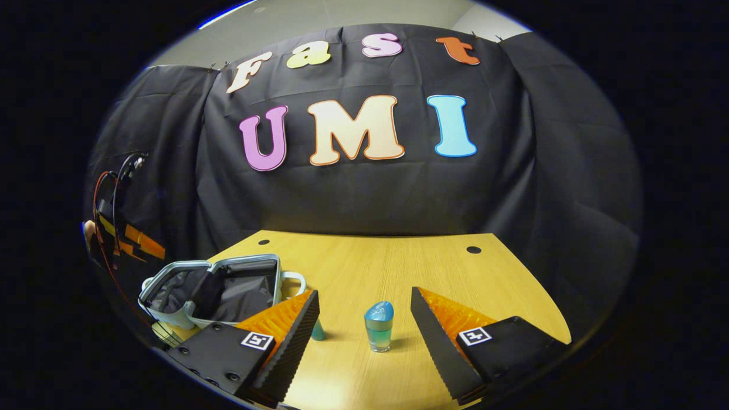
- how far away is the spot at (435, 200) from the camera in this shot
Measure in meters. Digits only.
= 0.667
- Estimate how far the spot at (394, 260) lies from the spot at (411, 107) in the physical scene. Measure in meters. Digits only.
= 0.640
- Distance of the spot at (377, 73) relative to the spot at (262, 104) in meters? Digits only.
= 0.563
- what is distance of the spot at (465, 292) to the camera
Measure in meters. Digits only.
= 0.363
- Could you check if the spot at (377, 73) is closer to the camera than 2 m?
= yes
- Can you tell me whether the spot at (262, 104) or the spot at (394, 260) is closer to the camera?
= spot at (394, 260)
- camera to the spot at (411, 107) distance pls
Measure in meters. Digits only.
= 0.621
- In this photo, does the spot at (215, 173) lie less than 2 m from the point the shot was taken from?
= yes
